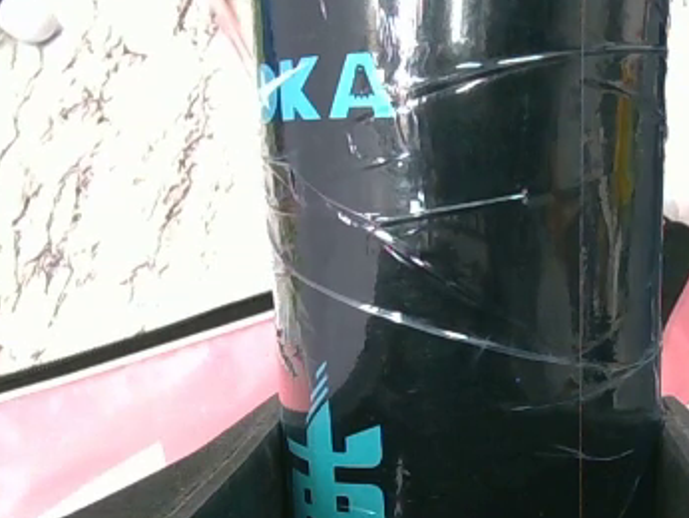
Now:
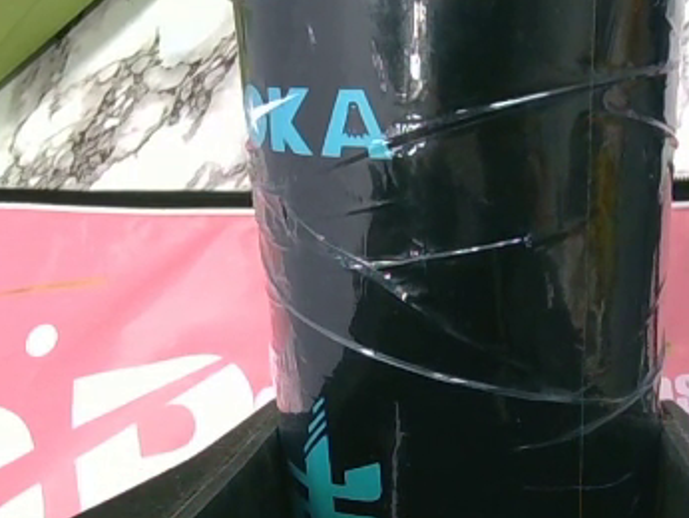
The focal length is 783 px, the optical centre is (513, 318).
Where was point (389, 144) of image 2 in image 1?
moved
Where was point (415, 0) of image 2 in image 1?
moved
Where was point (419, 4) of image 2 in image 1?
moved
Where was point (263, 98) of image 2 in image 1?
moved
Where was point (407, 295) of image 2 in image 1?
moved
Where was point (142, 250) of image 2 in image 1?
out of view
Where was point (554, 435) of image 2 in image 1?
moved
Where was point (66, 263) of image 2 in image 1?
out of view
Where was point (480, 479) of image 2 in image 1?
moved
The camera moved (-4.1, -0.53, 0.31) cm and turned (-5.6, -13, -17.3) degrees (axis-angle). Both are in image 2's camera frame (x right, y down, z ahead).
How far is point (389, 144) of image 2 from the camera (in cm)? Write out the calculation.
Match in image 1: it moved, so can't triangulate
Estimated depth ≈ 9.6 cm
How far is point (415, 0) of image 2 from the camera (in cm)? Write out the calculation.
Match in image 1: it moved, so can't triangulate
Estimated depth ≈ 9.0 cm
